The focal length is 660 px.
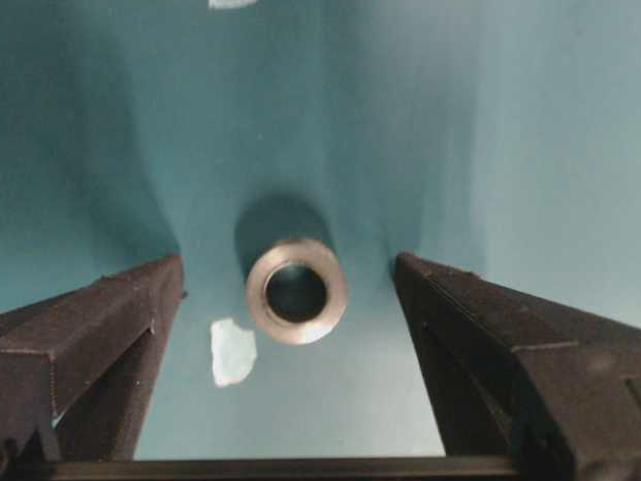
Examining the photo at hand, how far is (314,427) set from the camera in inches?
6.63

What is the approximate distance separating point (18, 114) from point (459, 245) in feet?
0.355

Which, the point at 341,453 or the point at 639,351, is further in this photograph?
the point at 341,453

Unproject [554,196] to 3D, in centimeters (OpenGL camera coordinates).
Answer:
(5.7, 1.1, -16.1)

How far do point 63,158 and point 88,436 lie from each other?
0.066m

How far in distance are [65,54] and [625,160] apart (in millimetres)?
134

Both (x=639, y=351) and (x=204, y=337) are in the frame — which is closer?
(x=639, y=351)

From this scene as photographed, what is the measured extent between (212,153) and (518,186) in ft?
0.242

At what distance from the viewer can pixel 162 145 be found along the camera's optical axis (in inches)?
5.98

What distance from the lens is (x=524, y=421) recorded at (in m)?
0.086

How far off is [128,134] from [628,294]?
129 mm

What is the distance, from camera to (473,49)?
152mm

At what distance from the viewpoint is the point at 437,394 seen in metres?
0.140

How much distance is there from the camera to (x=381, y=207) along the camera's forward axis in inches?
6.22

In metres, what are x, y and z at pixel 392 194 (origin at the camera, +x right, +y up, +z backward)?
(0.017, 0.011, -0.157)

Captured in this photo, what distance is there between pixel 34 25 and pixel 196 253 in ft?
0.207

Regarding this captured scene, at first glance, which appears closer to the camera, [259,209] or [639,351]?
[639,351]

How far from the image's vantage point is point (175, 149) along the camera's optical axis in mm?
152

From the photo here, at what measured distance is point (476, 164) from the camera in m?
0.158

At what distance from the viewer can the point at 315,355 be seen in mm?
165

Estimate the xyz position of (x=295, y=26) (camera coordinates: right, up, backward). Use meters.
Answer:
(-0.006, 0.049, -0.149)
